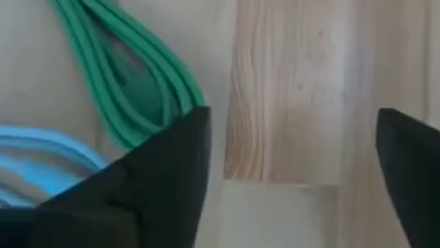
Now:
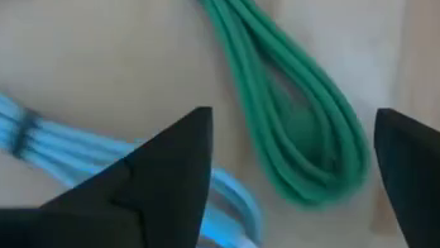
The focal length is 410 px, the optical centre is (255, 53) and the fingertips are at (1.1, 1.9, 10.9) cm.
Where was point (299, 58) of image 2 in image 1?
[138, 32]
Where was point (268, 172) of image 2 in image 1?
[111, 134]
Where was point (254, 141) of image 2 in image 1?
[96, 107]
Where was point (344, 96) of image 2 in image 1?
[183, 63]
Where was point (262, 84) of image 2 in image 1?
[101, 54]
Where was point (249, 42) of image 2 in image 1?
[86, 17]
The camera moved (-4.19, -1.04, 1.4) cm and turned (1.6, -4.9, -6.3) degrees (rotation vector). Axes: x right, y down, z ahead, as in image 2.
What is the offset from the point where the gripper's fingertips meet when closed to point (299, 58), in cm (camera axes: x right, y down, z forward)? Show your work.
In image 1: (138, 32)
Lens distortion: small
Without the rotation = (138, 32) rotated by (-1.6, 4.9, 6.3) degrees = (177, 33)
Disparity in x = 177 - 299 = -122 px
Pixels from centre = 177 - 255 = -78 px
Depth = (focal length * move right - pixels from centre * move ahead) / disparity = (410 * (-4.19) - (-78) * 1.4) / (-122) = (-1717.9 - (-109.2)) / (-122) = -1608.7 / (-122) = 13.2 cm
Right of the camera = (x - centre x) * depth / focal length = (299 - 255) * 13.2 / 410 = 1.4 cm
Down from the camera = (y - centre y) * depth / focal length = (58 - 53) * 13.2 / 410 = 0.2 cm
Offset = (right, down, depth) - fingertips = (1.4, 0.2, 13.2) - (1.1, 1.9, 10.9) = (0.3, -1.7, 2.3) cm
Would closing now pinch that exact spot? no
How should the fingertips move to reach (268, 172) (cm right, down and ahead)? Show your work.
In image 1: (111, 134)
Lens distortion: small
Without the rotation = (111, 134) rotated by (-1.6, 4.9, 6.3) degrees = (140, 130)
Disparity in x = 140 - 268 = -128 px
Pixels from centre = 140 - 255 = -115 px
Depth = (focal length * move right - pixels from centre * move ahead) / disparity = (410 * (-4.19) - (-115) * 1.4) / (-128) = (-1717.9 - (-161)) / (-128) = -1556.9 / (-128) = 12.2 cm
Right of the camera = (x - centre x) * depth / focal length = (268 - 255) * 12.2 / 410 = 0.4 cm
Down from the camera = (y - centre y) * depth / focal length = (172 - 53) * 12.2 / 410 = 3.5 cm
Offset = (right, down, depth) - fingertips = (0.4, 3.5, 12.2) - (1.1, 1.9, 10.9) = (-0.7, 1.6, 1.3) cm
Would closing now pinch that exact spot? no
